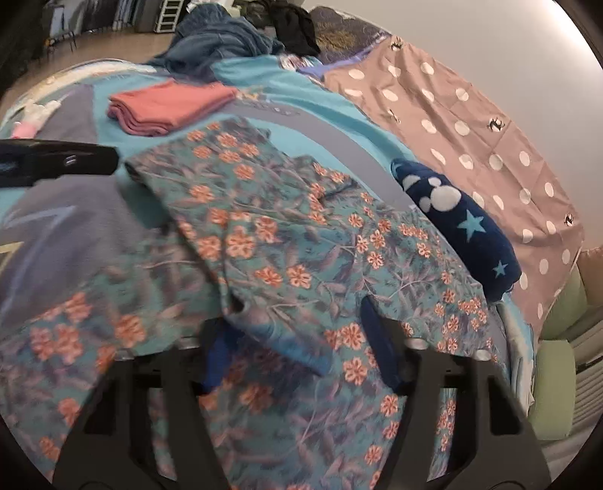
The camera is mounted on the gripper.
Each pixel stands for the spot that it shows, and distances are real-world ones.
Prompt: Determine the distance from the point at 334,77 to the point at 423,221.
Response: 79 centimetres

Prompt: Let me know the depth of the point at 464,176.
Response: 63 centimetres

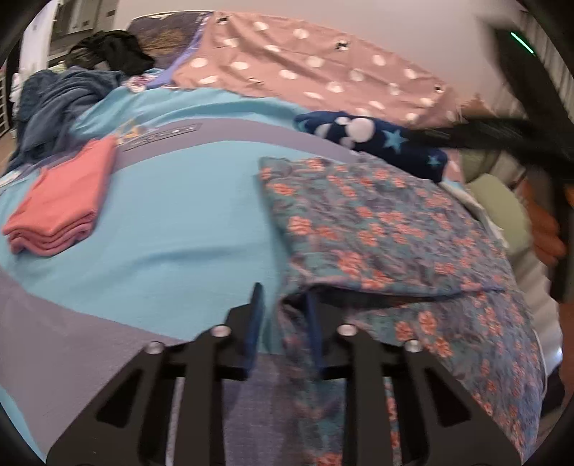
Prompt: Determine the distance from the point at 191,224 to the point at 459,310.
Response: 26 centimetres

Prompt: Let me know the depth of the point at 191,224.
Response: 16 centimetres

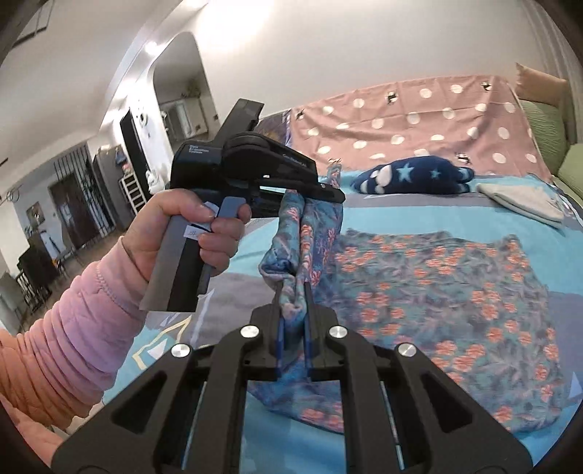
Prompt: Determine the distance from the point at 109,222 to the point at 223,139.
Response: 486 centimetres

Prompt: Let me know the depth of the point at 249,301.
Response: 31 centimetres

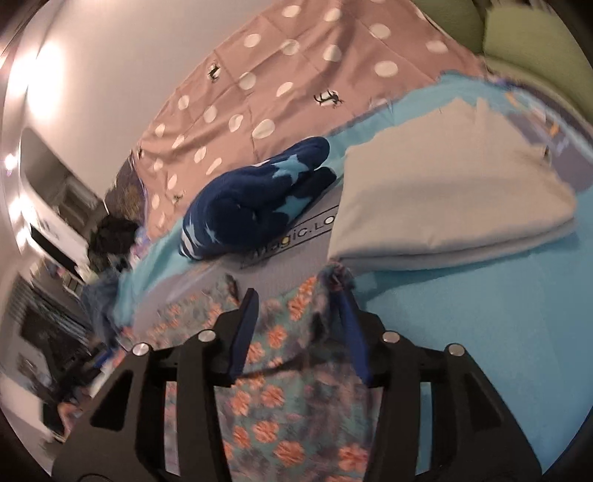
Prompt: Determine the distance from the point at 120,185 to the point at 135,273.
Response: 71 centimetres

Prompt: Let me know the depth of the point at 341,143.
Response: 45 centimetres

